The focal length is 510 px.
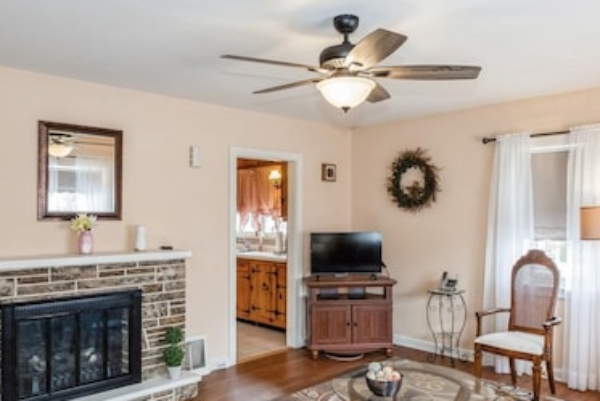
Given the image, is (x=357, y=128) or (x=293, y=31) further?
(x=357, y=128)

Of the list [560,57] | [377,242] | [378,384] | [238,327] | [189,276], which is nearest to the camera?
[378,384]

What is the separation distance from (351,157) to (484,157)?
176 cm

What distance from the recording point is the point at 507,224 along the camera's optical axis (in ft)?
15.9

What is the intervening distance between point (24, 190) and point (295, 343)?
10.8 feet

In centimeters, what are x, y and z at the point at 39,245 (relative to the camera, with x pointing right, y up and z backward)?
(-198, -34, -386)

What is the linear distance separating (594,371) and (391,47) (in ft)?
11.6

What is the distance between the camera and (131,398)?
3.80 m

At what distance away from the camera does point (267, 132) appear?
5.48 metres

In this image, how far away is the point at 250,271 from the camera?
22.6 ft

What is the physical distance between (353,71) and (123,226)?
103 inches

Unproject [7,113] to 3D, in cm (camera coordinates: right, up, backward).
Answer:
(-213, 63, -371)

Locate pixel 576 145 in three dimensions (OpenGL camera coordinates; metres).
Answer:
(2.39, 0.47, -4.45)

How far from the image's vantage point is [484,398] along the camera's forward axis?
9.67ft

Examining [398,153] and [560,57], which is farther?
[398,153]

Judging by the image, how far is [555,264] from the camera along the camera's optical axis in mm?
4446

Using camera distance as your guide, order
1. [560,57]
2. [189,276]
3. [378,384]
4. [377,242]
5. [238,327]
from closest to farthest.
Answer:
1. [378,384]
2. [560,57]
3. [189,276]
4. [377,242]
5. [238,327]

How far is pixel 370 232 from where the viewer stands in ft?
18.8

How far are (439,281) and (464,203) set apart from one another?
0.87m

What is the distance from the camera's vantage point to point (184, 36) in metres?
3.09

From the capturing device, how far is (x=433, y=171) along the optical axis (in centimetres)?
553

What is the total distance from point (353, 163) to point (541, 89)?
2452 millimetres
